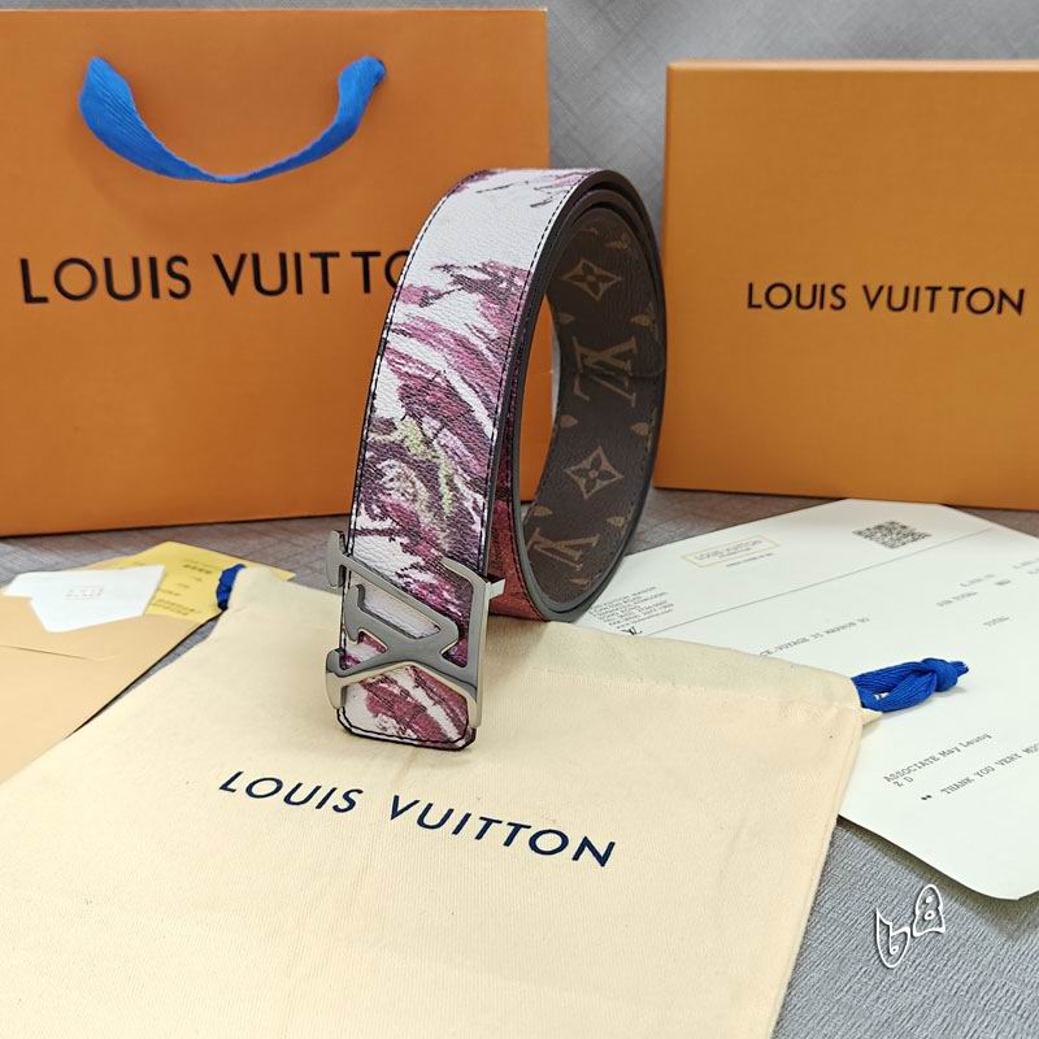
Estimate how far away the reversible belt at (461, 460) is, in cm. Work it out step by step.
Edges: (566, 170), (443, 750)
Actual span: about 18.4 cm
Span in pixels = sqrt((566 - 443)^2 + (750 - 170)^2) = 593 px
Focal length: about 1280 px
Depth = focal length * actual span / span in pixels = 1280 * 18.4 / 593 = 39.7 cm
